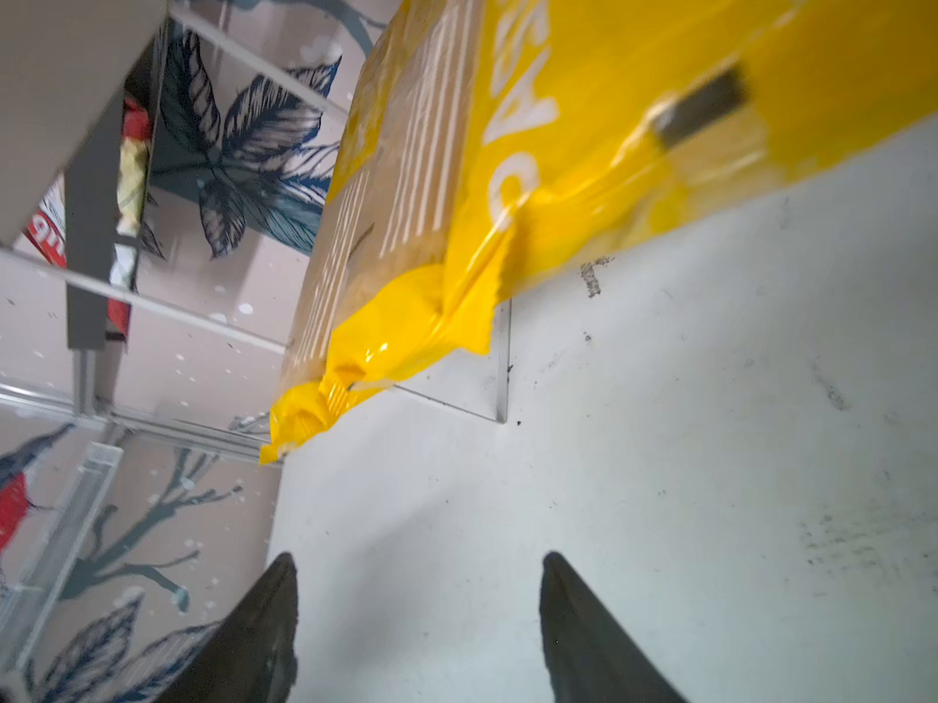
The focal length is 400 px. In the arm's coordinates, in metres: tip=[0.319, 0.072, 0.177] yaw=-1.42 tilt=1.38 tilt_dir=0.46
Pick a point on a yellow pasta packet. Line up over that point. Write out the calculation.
Yellow pasta packet: pixel (552, 130)
Spot straight below the gripper: (753, 635)
Gap right in the image ≈ 0.079 m (measured parallel to the ground, though from here the point appears left of the landing spot)
Gap up in the image ≈ 0.039 m
Image right, in the arm's axes = (cos(yaw), sin(yaw)) = (cos(-1.42), sin(-1.42)) = (0.150, -0.989)
Image up, in the arm's axes = (-sin(yaw), cos(yaw)) = (0.989, 0.150)
Move = gap right × image right + gap up × image up = 0.079 × (0.150, -0.989) + 0.039 × (0.989, 0.150) = (0.050, -0.072) m
New position = tip + move = (0.319, 0.072) + (0.050, -0.072) = (0.369, 0.000) m
Length of the move = √(0.050² + (-0.072)²) = 0.088 m
Lined up before moving (within 0.02 m)? 0.088 ≥ 0.02, so no
